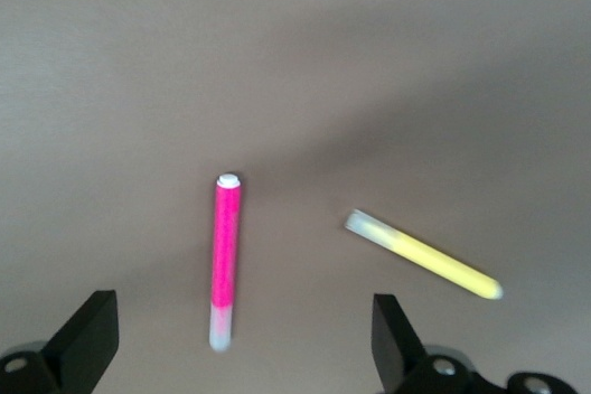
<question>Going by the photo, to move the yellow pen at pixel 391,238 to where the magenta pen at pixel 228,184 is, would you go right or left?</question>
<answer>left</answer>
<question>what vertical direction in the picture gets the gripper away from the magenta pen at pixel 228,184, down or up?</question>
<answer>down</answer>
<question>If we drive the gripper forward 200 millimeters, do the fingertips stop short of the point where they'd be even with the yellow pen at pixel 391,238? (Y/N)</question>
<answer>N</answer>
